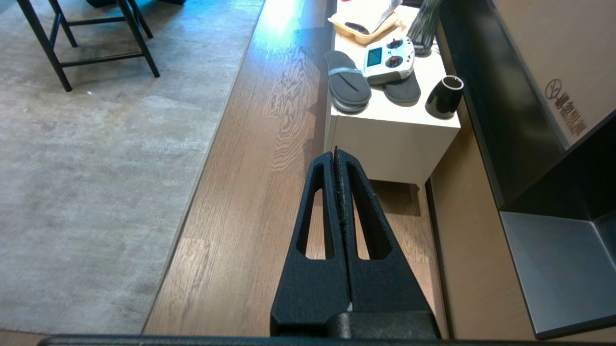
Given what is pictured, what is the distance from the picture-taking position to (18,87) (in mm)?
1457

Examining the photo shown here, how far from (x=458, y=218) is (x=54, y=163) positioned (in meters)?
1.521

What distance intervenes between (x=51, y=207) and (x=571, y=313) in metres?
1.555

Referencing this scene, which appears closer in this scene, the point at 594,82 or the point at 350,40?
the point at 594,82

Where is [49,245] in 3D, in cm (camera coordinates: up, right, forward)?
(-25.0, -87.3, 102.7)

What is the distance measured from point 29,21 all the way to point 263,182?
1140mm

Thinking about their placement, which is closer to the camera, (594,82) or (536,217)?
(594,82)

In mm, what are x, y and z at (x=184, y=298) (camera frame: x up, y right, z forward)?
(-397, -388, 959)

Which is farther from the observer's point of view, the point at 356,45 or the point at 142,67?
the point at 142,67

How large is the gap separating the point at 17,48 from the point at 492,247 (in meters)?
2.347

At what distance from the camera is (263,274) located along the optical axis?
101.4 cm

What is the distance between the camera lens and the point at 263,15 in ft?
6.524

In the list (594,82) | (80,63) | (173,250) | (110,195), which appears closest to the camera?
(594,82)

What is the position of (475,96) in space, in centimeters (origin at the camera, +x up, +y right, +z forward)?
(23.3, 51.8, 95.1)

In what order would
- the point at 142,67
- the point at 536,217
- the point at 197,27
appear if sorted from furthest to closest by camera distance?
the point at 197,27 → the point at 142,67 → the point at 536,217

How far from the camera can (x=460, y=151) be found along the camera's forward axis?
3.286ft

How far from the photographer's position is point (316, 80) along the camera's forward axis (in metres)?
1.626

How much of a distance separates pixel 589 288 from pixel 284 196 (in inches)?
35.33

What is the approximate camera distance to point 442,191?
110.6cm

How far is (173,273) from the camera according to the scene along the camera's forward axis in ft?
3.283

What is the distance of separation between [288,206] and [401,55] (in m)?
0.650

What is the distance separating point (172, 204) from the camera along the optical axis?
1.143 m

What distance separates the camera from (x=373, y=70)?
37.80 inches
